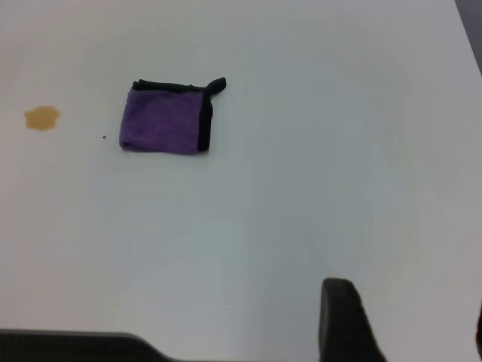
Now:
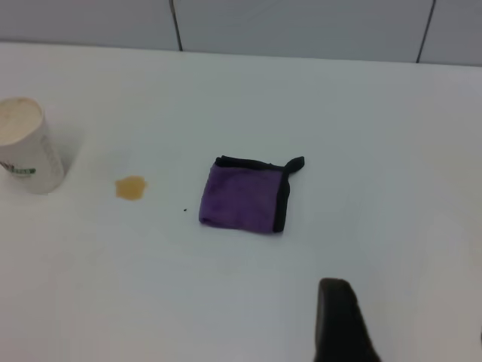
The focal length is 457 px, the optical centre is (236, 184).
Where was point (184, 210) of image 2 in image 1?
[103, 137]
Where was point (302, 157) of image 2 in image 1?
[223, 79]
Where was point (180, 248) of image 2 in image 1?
[102, 175]
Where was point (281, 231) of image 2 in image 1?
[206, 150]
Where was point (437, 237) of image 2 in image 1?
[355, 145]
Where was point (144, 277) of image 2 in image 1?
[65, 206]
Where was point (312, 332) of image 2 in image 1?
[240, 242]
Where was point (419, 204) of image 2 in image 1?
[338, 115]
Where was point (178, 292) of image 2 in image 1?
[103, 218]
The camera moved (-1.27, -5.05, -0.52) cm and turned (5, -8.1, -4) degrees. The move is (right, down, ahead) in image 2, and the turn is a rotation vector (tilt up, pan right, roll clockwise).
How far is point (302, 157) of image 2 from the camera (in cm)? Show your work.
Same point in image 1: (223, 79)
Lens distortion: small
Corrected for the turn = (223, 79) rotated by (-5, 8.1, 4) degrees = (293, 121)
Parallax in y = 121 − 157 = -36 px
Pixels from centre = 121 − 184 = -63 px
Depth = (focal length × move down − pixels from centre × move ahead) / parallax = (457 × (-5.05) − (-63) × (-0.52)) / (-36) = (-2307.85 − 32.76) / (-36) = -2340.61 / (-36) = 65.0 cm
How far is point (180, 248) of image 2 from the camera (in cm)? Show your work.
Same point in image 1: (102, 175)
Lens distortion: small
Corrected for the turn = (102, 175) rotated by (-5, 8.1, 4) degrees = (169, 208)
Parallax in y = 208 − 248 = -40 px
Pixels from centre = 208 − 184 = 24 px
Depth = (focal length × move down − pixels from centre × move ahead) / parallax = (457 × (-5.05) − 24 × (-0.52)) / (-40) = (-2307.85 − (-12.48)) / (-40) = -2295.37 / (-40) = 57.4 cm
